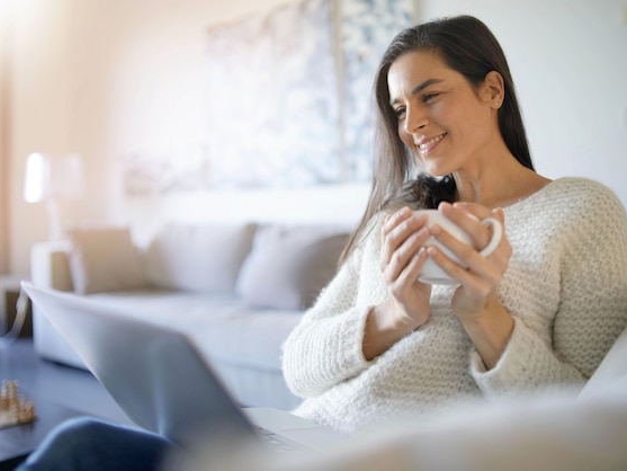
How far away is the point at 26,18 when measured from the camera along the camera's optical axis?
4.87 m

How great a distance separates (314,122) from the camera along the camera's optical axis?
349 cm

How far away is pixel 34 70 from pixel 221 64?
73.3 inches

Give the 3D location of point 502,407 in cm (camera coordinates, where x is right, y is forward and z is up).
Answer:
(12, 41, -11)

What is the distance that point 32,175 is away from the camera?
425cm

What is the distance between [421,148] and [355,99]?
217cm

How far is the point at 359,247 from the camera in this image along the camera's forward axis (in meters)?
1.27

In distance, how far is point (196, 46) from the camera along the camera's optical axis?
410cm

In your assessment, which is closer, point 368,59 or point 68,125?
point 368,59

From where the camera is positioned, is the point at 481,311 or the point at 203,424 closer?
the point at 203,424

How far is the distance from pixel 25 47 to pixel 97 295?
2448mm

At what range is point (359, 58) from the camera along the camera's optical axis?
3242mm

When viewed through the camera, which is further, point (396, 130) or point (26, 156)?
point (26, 156)

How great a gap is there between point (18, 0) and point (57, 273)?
2.44 metres

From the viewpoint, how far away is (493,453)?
381mm

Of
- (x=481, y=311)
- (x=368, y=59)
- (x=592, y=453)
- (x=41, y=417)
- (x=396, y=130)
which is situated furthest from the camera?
(x=368, y=59)

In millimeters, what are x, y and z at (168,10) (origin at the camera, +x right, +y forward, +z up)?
(-953, 4238, 1474)

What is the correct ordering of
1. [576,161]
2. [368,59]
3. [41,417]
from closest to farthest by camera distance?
[41,417] → [576,161] → [368,59]

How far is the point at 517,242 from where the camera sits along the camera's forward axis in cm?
108

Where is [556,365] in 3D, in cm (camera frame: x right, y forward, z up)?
(36, 97, -19)

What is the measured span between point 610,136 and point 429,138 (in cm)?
151

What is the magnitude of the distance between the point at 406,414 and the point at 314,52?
107 inches

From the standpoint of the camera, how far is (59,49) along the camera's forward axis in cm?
498
